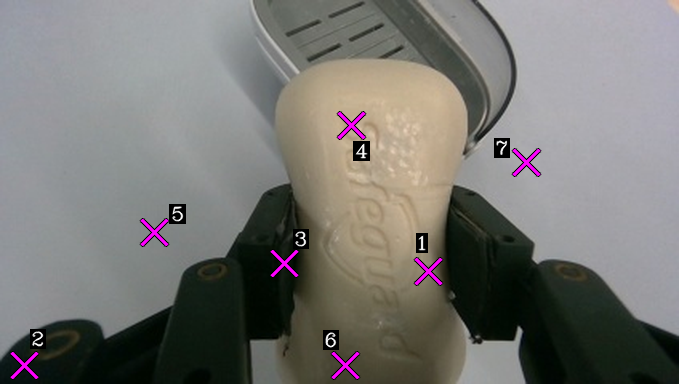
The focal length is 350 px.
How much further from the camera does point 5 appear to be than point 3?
4.3 in
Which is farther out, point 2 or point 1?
point 1
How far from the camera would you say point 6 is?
3.1 in
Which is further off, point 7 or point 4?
point 7
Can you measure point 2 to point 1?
2.9 in
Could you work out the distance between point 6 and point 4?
2.2 in
